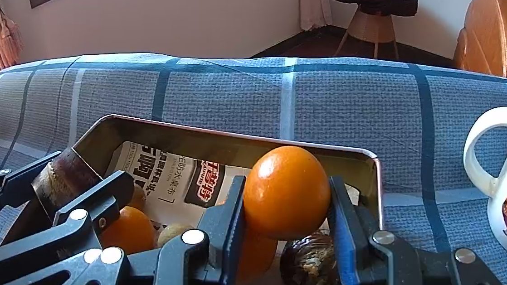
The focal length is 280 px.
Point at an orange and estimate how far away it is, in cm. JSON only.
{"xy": [285, 200], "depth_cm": 9.2}
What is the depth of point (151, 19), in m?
1.188
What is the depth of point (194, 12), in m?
1.395
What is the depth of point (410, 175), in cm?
18.4
